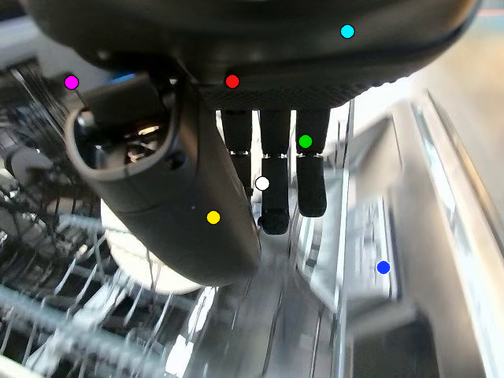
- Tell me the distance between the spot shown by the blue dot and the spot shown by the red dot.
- About 25 cm.
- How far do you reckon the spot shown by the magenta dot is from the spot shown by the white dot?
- About 10 cm.
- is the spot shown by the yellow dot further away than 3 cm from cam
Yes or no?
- Yes.
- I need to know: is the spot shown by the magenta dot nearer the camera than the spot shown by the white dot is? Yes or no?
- Yes.
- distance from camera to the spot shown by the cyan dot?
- About 4 cm.
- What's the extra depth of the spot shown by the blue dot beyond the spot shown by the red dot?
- About 18 cm.
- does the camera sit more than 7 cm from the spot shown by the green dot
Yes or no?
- Yes.
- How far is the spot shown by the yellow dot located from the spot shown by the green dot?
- About 8 cm.
